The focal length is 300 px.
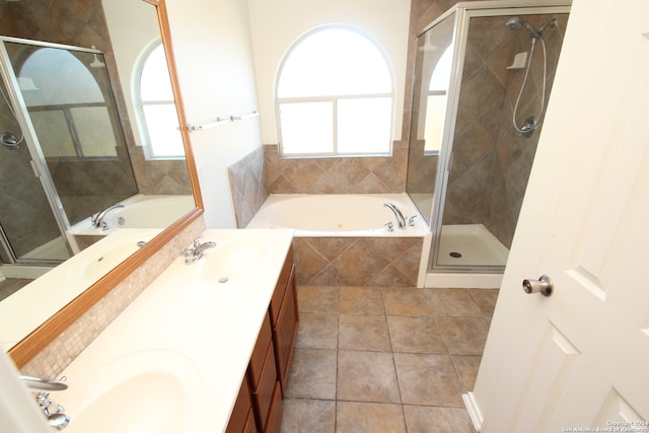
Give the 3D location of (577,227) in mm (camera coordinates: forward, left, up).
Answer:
(791, -668, -29)

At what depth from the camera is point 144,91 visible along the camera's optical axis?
1.29 metres

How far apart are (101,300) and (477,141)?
3092 millimetres

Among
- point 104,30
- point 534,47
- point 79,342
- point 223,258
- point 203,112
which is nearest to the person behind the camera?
point 79,342

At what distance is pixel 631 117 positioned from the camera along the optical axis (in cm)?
65

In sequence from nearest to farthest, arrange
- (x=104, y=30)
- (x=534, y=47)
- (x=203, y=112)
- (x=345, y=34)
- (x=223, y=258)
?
1. (x=104, y=30)
2. (x=223, y=258)
3. (x=203, y=112)
4. (x=534, y=47)
5. (x=345, y=34)

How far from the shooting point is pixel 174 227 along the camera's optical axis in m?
1.44

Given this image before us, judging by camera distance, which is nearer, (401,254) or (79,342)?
(79,342)

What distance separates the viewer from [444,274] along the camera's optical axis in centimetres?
248

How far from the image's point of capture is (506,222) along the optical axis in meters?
2.84

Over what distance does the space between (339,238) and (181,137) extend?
1.36 meters

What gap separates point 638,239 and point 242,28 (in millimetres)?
2942

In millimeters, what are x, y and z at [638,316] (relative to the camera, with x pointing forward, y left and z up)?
(637, -668, -214)

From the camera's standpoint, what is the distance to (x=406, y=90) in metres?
2.95

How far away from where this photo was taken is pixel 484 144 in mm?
2922

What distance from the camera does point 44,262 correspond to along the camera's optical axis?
83 centimetres

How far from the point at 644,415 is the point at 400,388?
1186 mm

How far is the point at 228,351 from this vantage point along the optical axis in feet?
2.98

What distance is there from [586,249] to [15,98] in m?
1.48

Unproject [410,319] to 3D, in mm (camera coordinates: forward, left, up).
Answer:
(2160, -618, -746)

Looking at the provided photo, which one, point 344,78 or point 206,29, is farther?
point 344,78

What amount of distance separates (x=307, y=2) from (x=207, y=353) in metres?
2.99

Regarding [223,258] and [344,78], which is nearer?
[223,258]
